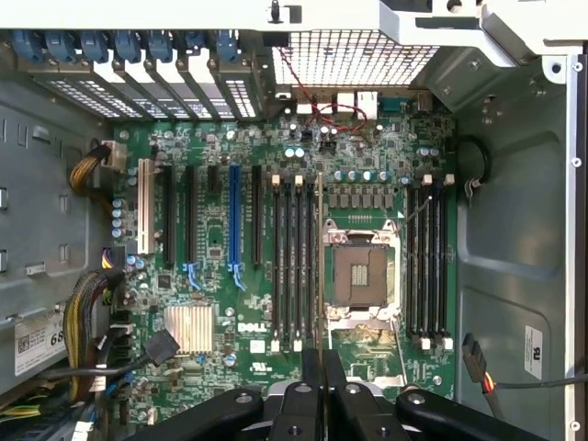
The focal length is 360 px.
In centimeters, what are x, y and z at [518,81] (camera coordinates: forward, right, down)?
(22.1, 13.9, -8.9)

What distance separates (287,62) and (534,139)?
6.84 inches

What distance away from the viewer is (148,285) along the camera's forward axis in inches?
13.48

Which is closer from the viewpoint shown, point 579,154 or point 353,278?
point 579,154

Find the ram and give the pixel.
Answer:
(320, 257)

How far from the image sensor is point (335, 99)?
0.33 m

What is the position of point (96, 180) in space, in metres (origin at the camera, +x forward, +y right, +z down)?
(0.328, -0.180, -0.040)

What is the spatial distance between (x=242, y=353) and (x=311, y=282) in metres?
0.10

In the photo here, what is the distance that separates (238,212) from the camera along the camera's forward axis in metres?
0.34

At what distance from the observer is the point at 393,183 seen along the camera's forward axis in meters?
0.34

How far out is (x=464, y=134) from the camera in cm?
33.0

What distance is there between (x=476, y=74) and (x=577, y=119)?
68 millimetres

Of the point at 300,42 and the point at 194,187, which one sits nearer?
the point at 300,42

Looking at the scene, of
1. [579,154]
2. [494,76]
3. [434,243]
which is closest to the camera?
[579,154]

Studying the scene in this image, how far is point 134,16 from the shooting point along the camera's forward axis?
0.620ft

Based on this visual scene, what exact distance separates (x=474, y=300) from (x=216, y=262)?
0.770 feet

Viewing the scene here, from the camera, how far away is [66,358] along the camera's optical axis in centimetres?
28.8

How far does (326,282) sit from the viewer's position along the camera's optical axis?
342 mm
